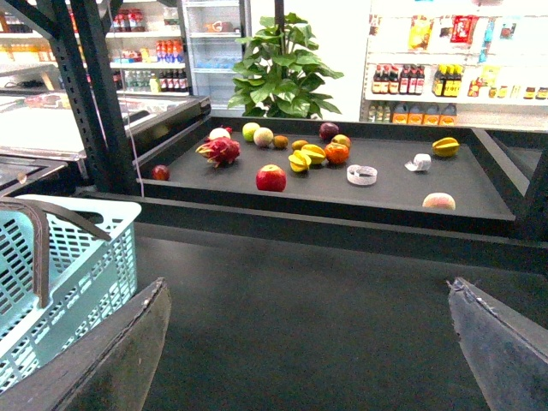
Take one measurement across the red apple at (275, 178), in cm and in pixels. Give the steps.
Physical size ≈ 9.4 cm
Edges: (256, 178), (286, 178)
Size in pixels = 286 - 256 = 30 px
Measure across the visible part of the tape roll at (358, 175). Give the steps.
Physical size ≈ 9.6 cm
Edges: (347, 173), (376, 177)
Size in pixels = √((376 - 347)² + (177 - 173)²) = 29 px
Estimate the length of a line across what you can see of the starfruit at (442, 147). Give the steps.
Physical size ≈ 9.5 cm
Edges: (433, 151), (458, 143)
Size in pixels = √((458 - 433)² + (151 - 143)²) = 26 px
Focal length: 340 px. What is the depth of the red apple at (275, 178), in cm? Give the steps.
Depth = focal length · physical size / size in pixels = 340 · 9.4 / 30 = 106.5 cm
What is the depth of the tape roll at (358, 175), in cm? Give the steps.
Depth = focal length · physical size / size in pixels = 340 · 9.6 / 29 = 112.6 cm
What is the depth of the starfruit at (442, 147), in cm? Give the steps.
Depth = focal length · physical size / size in pixels = 340 · 9.5 / 26 = 124.2 cm
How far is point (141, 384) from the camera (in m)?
0.084
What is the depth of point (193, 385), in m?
0.528
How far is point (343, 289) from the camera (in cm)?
69.0
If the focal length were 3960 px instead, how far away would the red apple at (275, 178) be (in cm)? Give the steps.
Depth = focal length · physical size / size in pixels = 3960 · 9.4 / 30 = 1240.8 cm
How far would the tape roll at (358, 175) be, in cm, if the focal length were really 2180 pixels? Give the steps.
Depth = focal length · physical size / size in pixels = 2180 · 9.6 / 29 = 721.7 cm
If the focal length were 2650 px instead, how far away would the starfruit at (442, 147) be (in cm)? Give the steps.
Depth = focal length · physical size / size in pixels = 2650 · 9.5 / 26 = 968.3 cm
